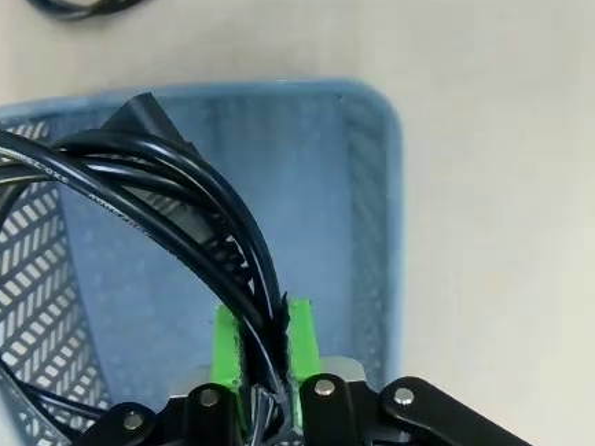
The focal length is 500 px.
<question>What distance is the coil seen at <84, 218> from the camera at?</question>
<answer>Roughly 33.2 cm.</answer>
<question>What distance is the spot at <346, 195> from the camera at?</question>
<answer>Roughly 32.2 cm.</answer>
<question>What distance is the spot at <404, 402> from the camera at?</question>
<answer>Roughly 10.4 cm.</answer>
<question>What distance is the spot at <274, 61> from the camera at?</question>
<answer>Roughly 29.8 cm.</answer>
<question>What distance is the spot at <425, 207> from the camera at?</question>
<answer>Roughly 32.9 cm.</answer>
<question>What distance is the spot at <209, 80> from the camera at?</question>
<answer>Roughly 30.2 cm.</answer>
